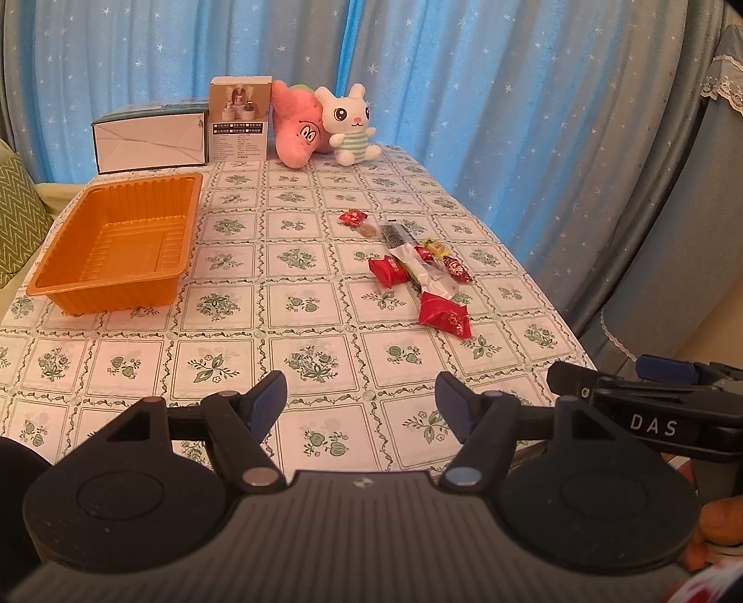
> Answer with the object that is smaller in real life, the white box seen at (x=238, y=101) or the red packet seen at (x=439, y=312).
the red packet
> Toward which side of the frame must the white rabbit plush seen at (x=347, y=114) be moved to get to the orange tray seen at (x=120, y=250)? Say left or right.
left
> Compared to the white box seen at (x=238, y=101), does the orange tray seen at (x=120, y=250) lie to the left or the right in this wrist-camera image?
left
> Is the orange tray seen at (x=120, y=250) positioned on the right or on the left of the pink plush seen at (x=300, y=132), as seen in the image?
left
